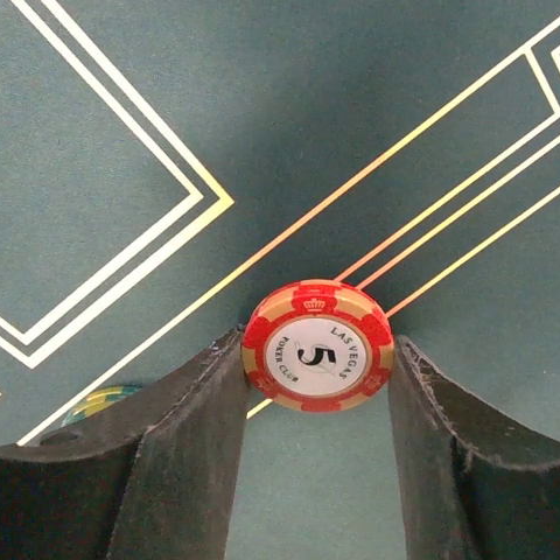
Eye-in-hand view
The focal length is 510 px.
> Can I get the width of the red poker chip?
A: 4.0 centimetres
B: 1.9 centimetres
A
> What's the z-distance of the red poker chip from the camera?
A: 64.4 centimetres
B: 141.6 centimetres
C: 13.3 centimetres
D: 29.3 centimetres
C
